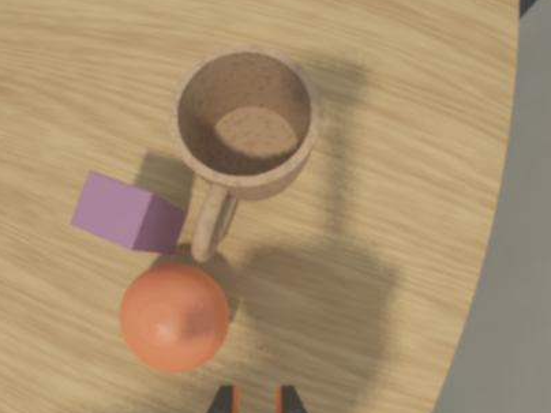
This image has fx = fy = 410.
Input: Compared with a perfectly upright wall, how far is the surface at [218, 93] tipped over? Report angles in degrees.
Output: 3
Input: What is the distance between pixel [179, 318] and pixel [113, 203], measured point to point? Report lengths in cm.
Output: 7
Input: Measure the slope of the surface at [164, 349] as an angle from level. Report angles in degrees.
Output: 25
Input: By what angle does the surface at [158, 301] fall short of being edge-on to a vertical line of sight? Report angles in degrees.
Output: 67
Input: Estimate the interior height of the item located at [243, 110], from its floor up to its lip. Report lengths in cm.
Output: 7
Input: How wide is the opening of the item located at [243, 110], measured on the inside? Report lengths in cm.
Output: 7
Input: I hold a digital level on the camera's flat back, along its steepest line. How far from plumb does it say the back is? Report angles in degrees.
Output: 82
